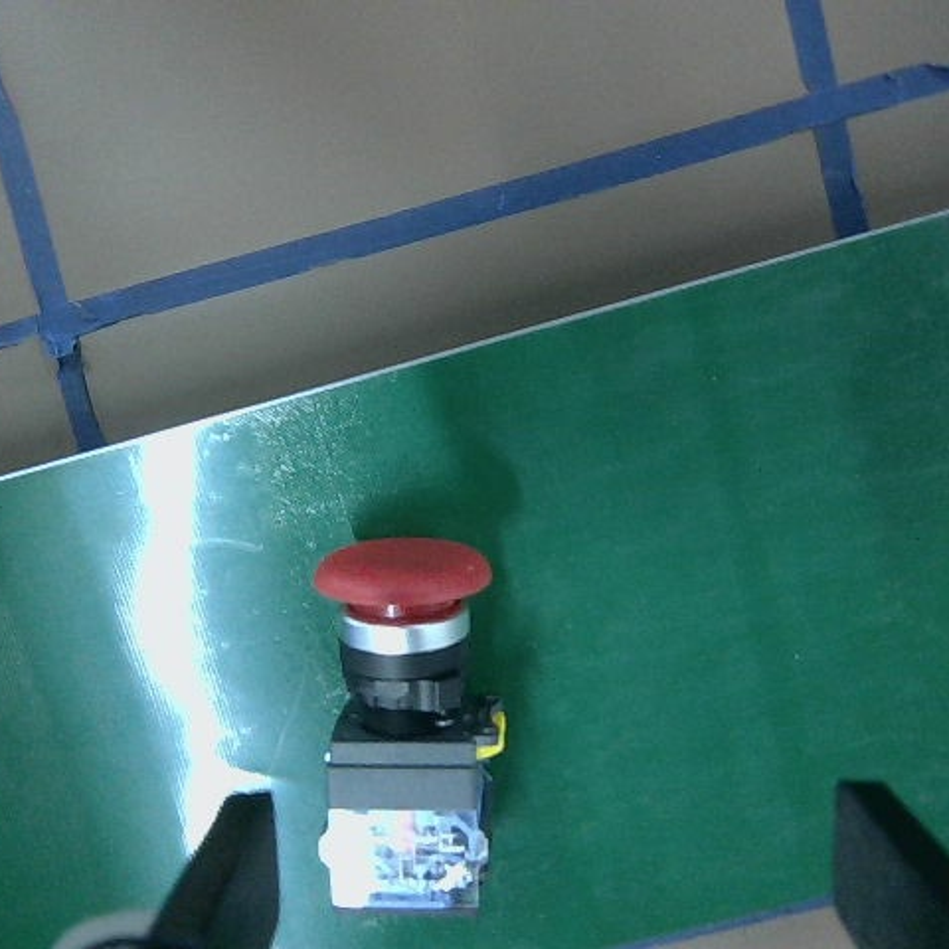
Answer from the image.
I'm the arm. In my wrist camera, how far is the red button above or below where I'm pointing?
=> up: 3.1 centimetres
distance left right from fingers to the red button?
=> left: 3.0 centimetres
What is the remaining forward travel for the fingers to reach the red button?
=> 4.0 centimetres
